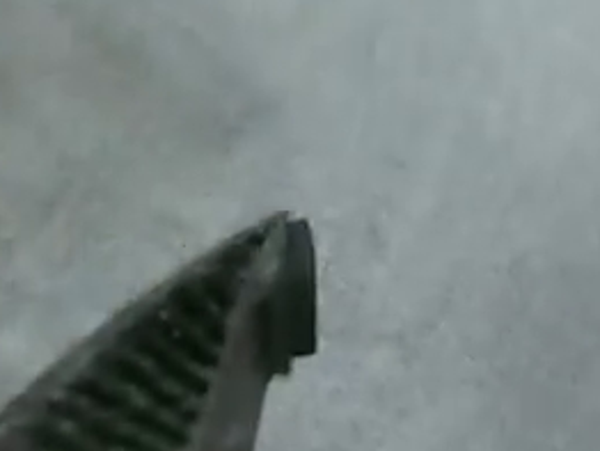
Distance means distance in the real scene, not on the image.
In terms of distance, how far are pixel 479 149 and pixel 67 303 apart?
0.400 ft

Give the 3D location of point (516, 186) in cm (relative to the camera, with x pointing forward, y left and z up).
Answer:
(30.5, -6.4, 1.1)

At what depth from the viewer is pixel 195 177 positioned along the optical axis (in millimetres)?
284

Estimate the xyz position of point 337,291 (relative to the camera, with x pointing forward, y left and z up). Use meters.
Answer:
(0.290, -0.010, -0.018)

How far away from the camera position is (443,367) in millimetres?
294

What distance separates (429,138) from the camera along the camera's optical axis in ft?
0.99

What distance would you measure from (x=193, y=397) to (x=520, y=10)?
0.24 meters

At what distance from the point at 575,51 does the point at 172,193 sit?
13.2cm

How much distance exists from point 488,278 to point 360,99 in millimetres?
63

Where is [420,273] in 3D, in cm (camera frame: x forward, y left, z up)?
(29.5, -3.4, -1.4)

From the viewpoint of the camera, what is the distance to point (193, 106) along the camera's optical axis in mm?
286

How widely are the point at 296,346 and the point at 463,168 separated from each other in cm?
18.4

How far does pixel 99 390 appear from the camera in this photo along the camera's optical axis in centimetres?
10.0

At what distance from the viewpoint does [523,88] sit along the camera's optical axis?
30.9cm

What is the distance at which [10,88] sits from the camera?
0.903 feet

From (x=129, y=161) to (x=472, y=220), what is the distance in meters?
0.10

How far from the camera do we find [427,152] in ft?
0.98

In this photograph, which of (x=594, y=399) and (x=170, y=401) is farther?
(x=594, y=399)

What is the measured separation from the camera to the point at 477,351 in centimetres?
29.7

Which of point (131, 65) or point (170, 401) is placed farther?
point (131, 65)
